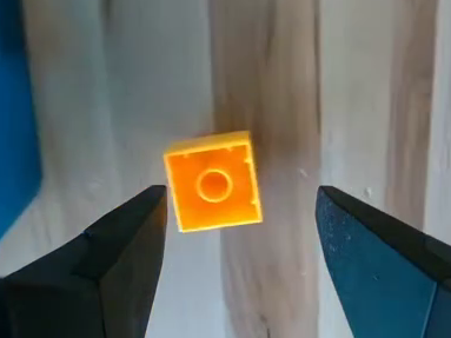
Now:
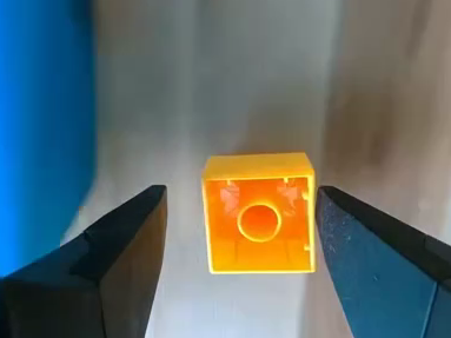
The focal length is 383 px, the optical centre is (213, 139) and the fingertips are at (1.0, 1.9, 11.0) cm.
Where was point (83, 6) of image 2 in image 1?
[14, 43]
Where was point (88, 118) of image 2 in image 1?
[29, 130]
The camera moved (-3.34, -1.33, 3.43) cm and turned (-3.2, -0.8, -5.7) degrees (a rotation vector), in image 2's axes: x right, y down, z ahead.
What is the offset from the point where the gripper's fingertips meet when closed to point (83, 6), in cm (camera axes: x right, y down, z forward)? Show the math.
Match in image 1: (14, 43)
Lens distortion: small
Corrected for the turn = (14, 43) rotated by (3.2, 0.8, 5.7) degrees = (29, 1)
Shift in x = 29 - 83 = -54 px
Pixels from centre = 29 - 213 = -184 px
Depth = (focal length * move right - pixels from centre * move ahead) / shift = (383 * (-3.34) - (-184) * 3.43) / (-54) = (-1279.22 - (-631.12)) / (-54) = -648.1 / (-54) = 12.0 cm
Right of the camera = (x - centre x) * depth / focal length = (83 - 213) * 12.0 / 383 = -4.1 cm
Down from the camera = (y - centre y) * depth / focal length = (6 - 139) * 12.0 / 383 = -4.2 cm
Offset = (right, down, depth) - fingertips = (-4.1, -4.2, 12.0) - (1.0, 1.9, 11.0) = (-5.1, -6.1, 1.0) cm
Between the fingers? no
